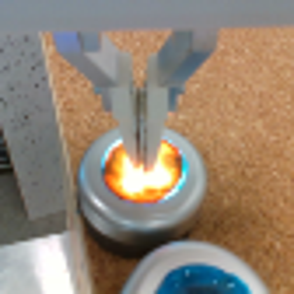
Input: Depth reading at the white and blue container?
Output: 15.4 cm.
